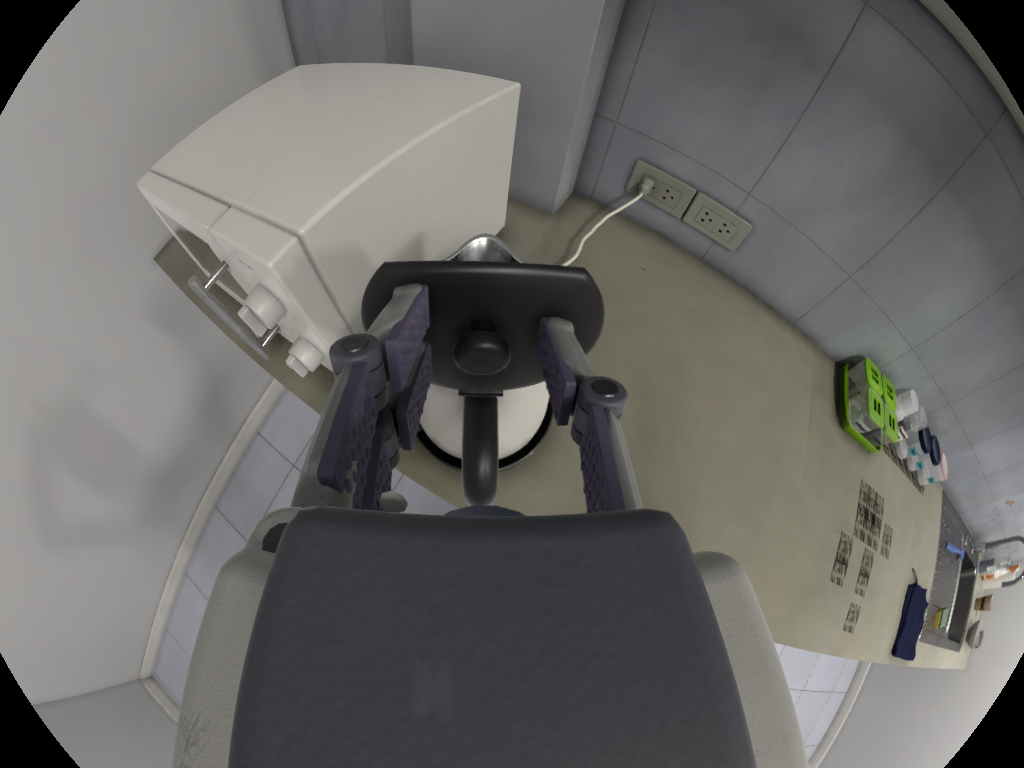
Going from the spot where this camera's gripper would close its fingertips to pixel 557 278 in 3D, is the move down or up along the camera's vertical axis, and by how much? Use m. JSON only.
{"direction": "up", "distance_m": 0.031}

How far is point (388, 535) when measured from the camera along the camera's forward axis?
0.021 m

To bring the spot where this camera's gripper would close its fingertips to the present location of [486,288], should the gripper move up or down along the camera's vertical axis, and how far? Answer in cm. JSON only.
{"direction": "up", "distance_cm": 2.7}

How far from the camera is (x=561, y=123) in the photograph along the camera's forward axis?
412 millimetres

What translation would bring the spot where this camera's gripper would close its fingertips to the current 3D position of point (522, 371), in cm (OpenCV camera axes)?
(1.6, 0.4, 5.4)

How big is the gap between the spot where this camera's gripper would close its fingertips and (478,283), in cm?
2.9

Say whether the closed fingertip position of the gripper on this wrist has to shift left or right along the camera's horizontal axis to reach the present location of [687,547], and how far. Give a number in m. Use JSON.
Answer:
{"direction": "right", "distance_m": 0.024}

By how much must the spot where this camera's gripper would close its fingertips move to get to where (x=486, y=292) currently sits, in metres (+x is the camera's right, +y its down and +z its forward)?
(0.001, -0.026, 0.004)

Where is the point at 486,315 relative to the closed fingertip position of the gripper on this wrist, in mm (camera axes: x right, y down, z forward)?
(0, -18, 13)

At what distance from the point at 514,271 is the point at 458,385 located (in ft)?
0.292

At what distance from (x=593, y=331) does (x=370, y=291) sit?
10.3 cm

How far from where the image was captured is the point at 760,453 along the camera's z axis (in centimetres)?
45.0

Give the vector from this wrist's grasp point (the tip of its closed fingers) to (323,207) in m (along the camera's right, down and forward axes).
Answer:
(-0.124, -0.115, 0.069)

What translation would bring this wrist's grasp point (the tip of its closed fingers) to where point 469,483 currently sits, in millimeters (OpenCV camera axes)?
(-16, 74, 84)

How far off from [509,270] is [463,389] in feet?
0.315

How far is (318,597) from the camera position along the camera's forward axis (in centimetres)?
1.6

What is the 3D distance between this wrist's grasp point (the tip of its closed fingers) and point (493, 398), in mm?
103

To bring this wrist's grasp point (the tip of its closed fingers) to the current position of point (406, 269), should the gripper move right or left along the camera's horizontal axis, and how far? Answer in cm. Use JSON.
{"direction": "left", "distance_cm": 3.0}

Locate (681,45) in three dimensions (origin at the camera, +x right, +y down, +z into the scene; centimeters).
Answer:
(23.6, -47.1, 27.7)

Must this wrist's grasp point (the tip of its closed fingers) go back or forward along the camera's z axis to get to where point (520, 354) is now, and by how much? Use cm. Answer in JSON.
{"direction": "forward", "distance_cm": 3.9}
